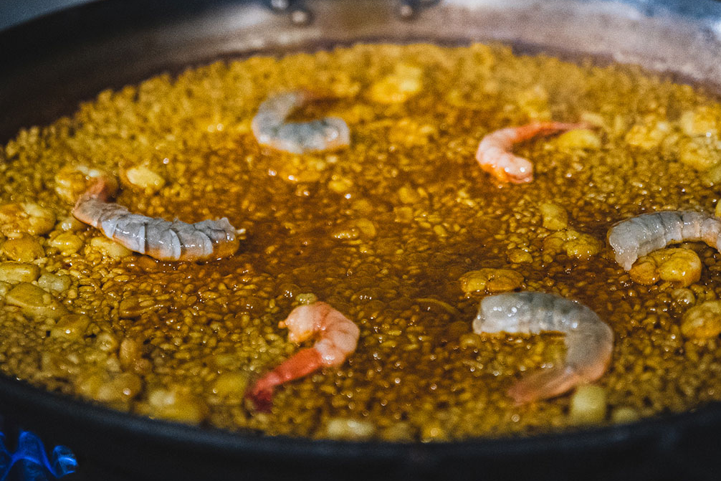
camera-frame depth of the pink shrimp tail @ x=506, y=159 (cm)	57.0
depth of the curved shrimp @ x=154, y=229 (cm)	52.1
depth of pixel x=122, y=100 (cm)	63.0
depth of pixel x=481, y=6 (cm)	70.0
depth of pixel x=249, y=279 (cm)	51.6
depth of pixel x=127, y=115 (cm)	62.0
